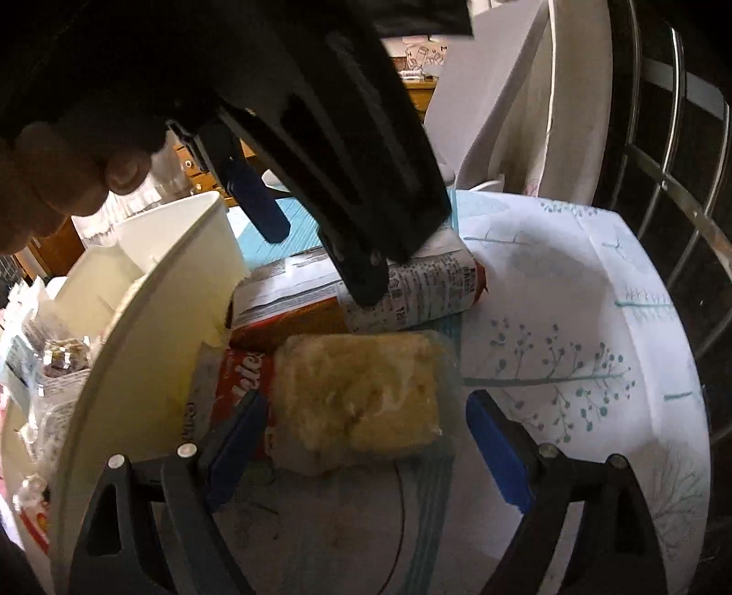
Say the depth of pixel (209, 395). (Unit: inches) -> about 5.0 inches
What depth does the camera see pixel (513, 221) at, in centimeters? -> about 22.9 centimeters
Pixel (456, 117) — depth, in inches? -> about 15.7 inches
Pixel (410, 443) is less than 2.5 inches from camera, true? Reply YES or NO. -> NO
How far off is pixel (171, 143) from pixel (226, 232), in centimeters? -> about 128.4 centimeters
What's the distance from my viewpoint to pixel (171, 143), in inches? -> about 33.6 inches
